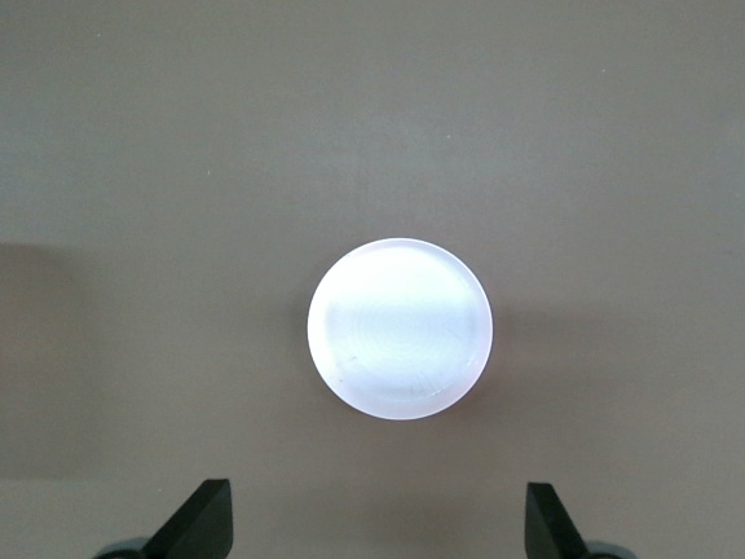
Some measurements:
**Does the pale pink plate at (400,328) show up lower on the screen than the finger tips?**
no

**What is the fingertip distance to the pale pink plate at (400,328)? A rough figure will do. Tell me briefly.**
approx 36 cm

